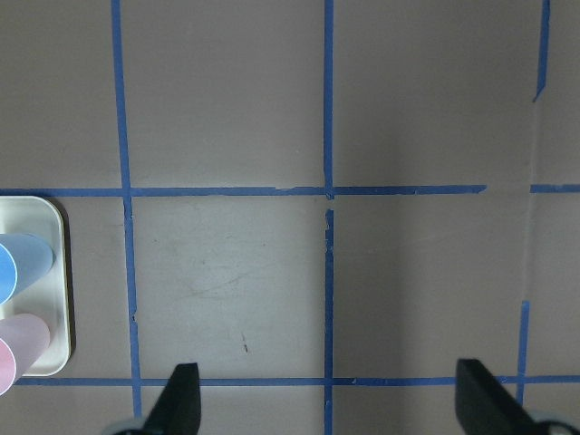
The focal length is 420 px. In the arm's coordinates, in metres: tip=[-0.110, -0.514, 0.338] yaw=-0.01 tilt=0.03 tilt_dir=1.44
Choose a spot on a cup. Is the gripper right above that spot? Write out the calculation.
Cup: pixel (27, 257)
Going straight down, the gripper lands at: (304, 243)
Error right in the picture ≈ -0.298 m
Error up in the picture ≈ -0.002 m
Picture right, in the arm's axes = (cos(yaw), sin(yaw)) = (cos(-0.01), sin(-0.01)) = (1.000, -0.010)
Picture up, in the arm's axes = (-sin(yaw), cos(yaw)) = (0.010, 1.000)
Move = error right · picture right + error up · picture up = -0.298 · (1.000, -0.010) + (-0.002) · (0.010, 1.000) = (-0.298, 0.001) m
Goal = tip + move = (-0.110, -0.514) + (-0.298, 0.001) = (-0.408, -0.513) m
Length of the move = √((-0.298)² + 0.001²) = 0.298 m
Lined up (within 0.02 m)? 0.298 ≥ 0.02, so no
